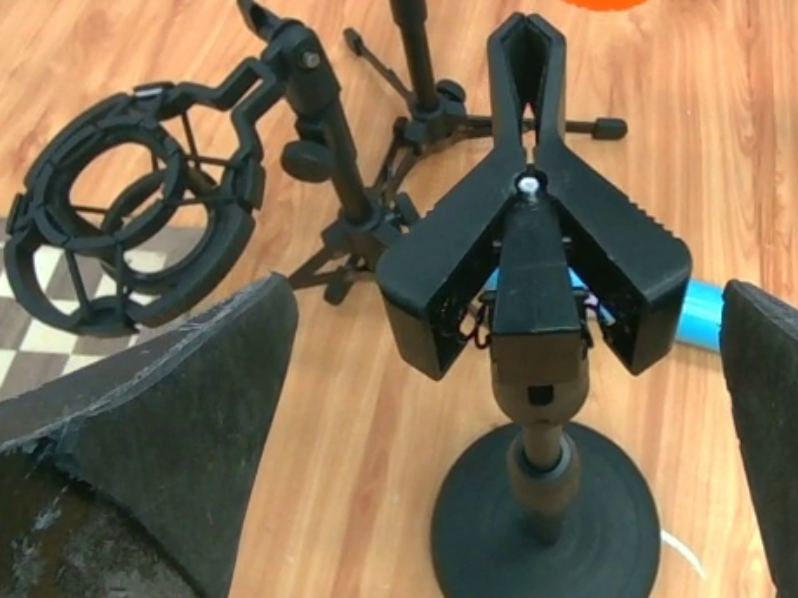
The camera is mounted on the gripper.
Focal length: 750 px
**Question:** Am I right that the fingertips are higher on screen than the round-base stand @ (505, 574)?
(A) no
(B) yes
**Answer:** (B) yes

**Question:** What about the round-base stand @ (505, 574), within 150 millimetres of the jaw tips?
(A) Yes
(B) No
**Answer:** (B) No

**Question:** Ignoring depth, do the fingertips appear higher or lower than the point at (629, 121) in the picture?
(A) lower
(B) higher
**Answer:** (A) lower

